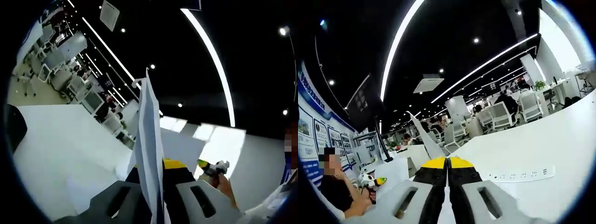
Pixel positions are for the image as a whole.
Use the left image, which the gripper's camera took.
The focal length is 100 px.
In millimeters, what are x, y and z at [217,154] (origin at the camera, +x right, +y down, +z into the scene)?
(1648, 1139, 2148)

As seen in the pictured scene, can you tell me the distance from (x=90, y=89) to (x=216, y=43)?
284.1 centimetres

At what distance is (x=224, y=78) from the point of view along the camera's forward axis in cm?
144.6

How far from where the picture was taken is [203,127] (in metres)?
3.171

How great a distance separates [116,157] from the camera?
0.422 m

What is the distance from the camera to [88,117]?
61.3 cm

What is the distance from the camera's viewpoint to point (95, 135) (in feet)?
1.467

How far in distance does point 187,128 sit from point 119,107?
14.020 ft

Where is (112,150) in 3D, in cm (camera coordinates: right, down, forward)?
(-26.1, 21.4, 49.0)

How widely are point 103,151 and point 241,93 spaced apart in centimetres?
281.6

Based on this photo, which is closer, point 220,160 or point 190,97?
point 220,160

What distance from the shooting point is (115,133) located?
2.320m

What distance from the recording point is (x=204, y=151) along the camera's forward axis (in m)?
2.478

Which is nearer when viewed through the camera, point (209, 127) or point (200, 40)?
point (200, 40)

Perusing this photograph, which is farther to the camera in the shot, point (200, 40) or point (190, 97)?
point (190, 97)

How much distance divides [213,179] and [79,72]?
13.313ft

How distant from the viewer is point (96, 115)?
6.078 feet

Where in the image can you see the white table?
[60,144]
